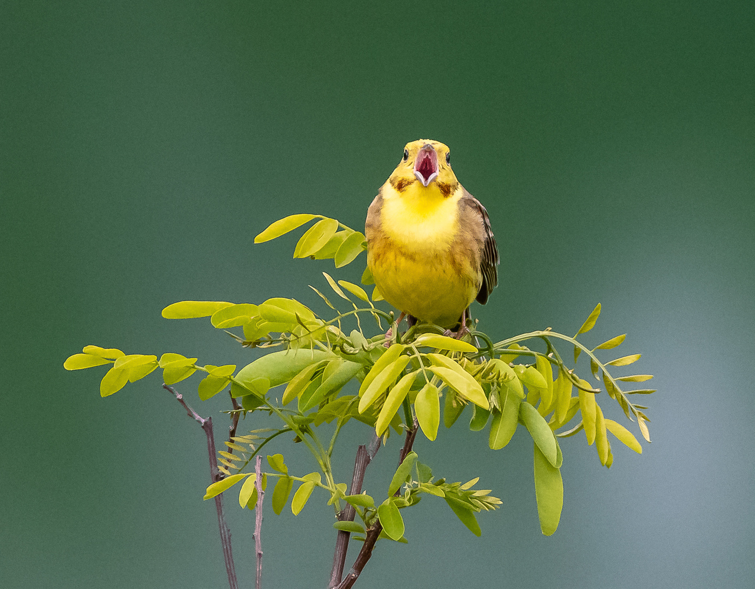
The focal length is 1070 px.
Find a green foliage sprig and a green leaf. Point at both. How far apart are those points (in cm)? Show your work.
Green foliage sprig: pixel (385, 391), depth ≈ 47.6 cm
Green leaf: pixel (281, 365), depth ≈ 50.1 cm
Gap in the image plane ≈ 5.0 cm
Depth gap = 50.1 - 47.6 = 2.5 cm
Total distance = √(gap in the image plane² + depth gap²) = √(5.0² + 2.5²) = 5.6 cm
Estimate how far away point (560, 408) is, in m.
0.518
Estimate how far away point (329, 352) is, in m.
0.501
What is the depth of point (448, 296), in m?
0.542
